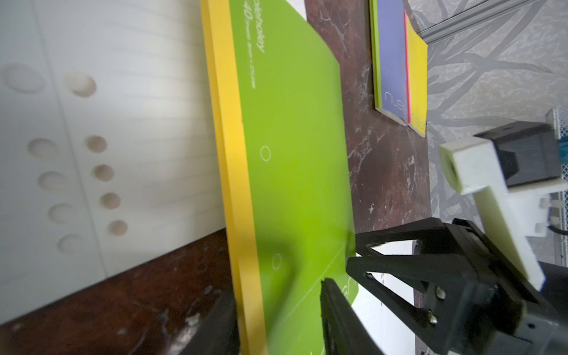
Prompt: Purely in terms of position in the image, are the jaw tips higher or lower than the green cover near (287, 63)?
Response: Lower.

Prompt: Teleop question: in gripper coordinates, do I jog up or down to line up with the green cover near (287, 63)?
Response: Up.

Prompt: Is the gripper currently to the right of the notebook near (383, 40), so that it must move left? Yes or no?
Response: No.

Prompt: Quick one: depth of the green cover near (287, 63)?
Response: 11.4 centimetres.

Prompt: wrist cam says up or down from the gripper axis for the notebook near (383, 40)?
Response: Up.

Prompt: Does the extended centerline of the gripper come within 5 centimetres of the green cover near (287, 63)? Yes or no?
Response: No.

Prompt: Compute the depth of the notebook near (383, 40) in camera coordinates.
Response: 28.3 centimetres.

